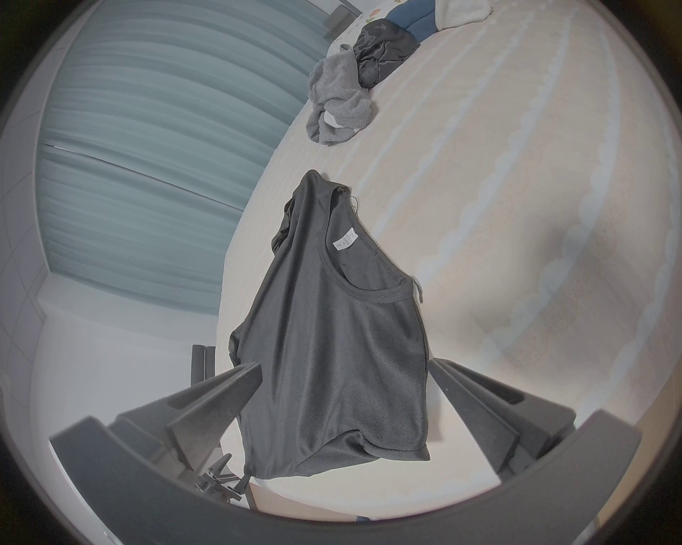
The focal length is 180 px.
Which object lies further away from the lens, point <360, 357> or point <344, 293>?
point <344, 293>
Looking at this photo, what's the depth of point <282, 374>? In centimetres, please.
~26.0 cm
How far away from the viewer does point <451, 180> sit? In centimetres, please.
~13.4 cm
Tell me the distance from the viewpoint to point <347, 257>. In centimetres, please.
~21.1 cm
